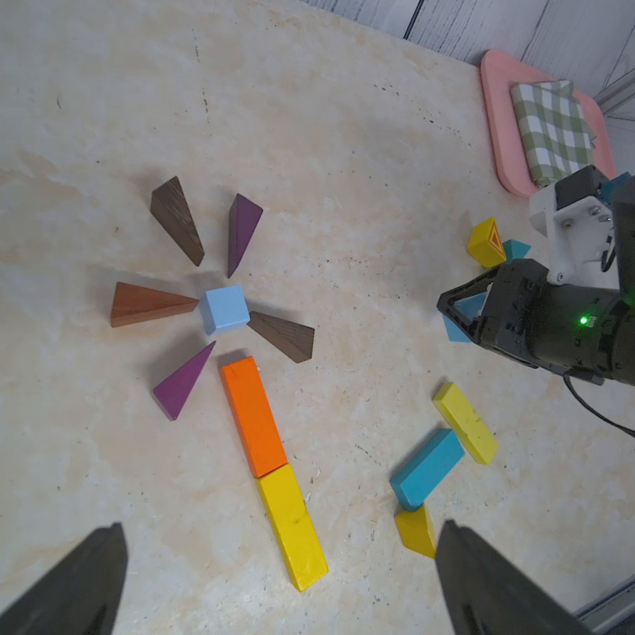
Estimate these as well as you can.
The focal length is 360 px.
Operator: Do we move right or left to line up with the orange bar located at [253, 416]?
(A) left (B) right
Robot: A
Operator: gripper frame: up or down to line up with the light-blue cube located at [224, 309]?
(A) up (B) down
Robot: B
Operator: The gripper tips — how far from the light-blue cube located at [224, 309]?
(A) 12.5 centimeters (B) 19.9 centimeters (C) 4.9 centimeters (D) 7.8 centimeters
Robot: B
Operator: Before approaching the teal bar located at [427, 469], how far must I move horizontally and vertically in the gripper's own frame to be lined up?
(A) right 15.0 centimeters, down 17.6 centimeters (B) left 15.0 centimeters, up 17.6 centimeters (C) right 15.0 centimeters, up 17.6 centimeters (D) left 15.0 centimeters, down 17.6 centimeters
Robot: A
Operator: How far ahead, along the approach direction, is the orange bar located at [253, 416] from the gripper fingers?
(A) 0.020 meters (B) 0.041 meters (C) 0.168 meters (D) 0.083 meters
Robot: C
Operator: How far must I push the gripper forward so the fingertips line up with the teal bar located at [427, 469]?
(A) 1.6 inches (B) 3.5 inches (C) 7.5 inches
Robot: C
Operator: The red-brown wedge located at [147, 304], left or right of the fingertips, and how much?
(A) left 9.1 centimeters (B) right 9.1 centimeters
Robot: A
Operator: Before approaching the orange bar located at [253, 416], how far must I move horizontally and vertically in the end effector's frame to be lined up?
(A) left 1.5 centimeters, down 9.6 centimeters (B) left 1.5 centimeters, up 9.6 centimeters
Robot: A
